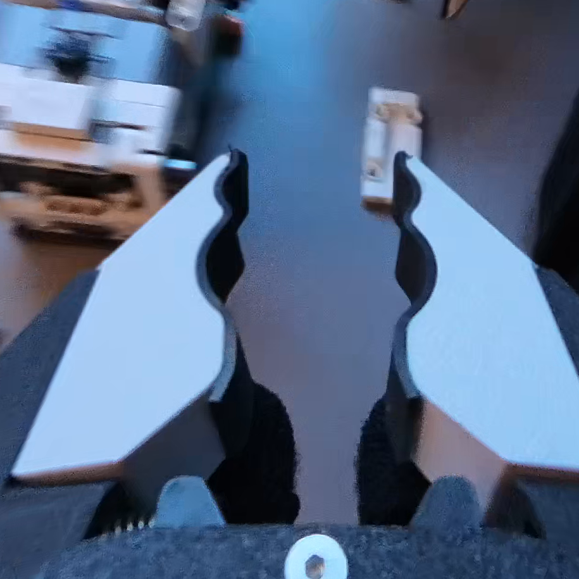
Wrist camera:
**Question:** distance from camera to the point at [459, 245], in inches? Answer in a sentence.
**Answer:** In this image, the depth of the point at [459, 245] is roughly 3.9 in.

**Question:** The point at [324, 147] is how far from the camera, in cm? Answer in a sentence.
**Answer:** From the viewpoint of this photo, the point at [324, 147] is 23.2 cm away.

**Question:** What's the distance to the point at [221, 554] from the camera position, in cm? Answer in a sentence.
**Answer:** The point at [221, 554] appears at a camera distance of 5.6 cm.

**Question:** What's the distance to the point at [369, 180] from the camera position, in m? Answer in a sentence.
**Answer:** Looking through the camera, the point at [369, 180] is about 0.222 m away.

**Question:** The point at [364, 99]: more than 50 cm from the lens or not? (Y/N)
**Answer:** N

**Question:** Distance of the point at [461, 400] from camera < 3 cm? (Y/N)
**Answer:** N

